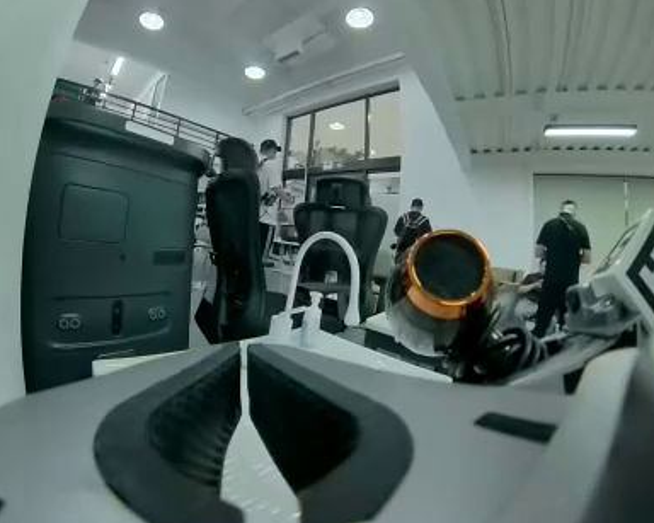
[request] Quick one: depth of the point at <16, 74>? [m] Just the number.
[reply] 0.10
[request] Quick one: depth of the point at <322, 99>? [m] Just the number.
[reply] 6.01
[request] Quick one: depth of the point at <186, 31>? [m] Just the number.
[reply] 3.52
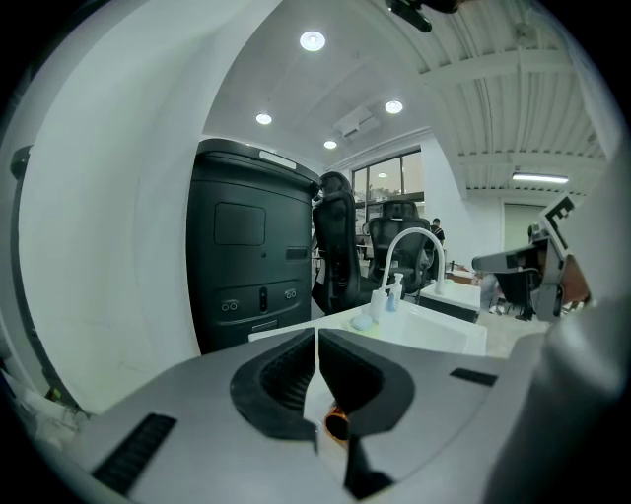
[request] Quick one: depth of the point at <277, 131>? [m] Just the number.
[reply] 4.62
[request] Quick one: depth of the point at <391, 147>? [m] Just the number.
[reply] 4.69
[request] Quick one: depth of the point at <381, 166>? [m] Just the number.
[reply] 5.56
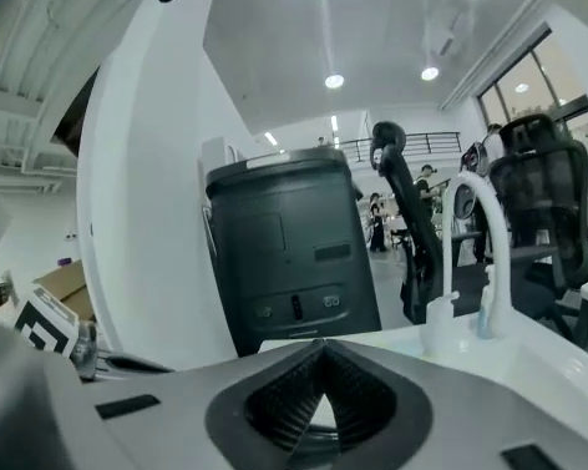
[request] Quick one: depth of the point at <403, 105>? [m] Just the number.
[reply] 4.98
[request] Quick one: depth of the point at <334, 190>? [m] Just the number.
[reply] 0.60
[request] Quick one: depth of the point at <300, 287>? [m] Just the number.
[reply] 0.59
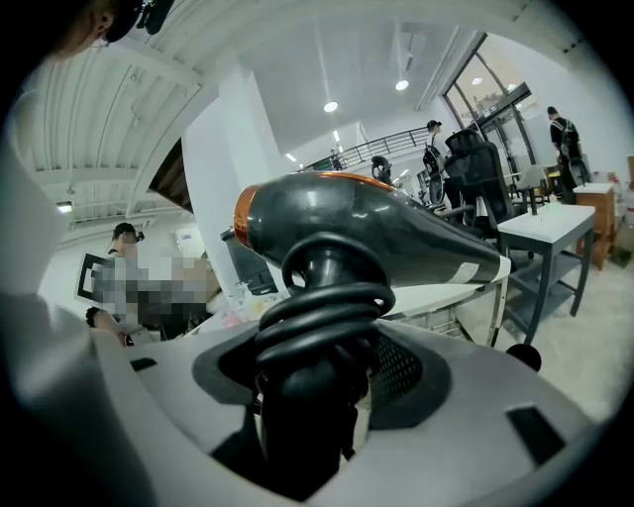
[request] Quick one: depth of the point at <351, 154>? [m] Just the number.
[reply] 5.60
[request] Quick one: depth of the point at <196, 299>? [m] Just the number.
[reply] 1.27
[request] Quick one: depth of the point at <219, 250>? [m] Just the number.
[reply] 1.28
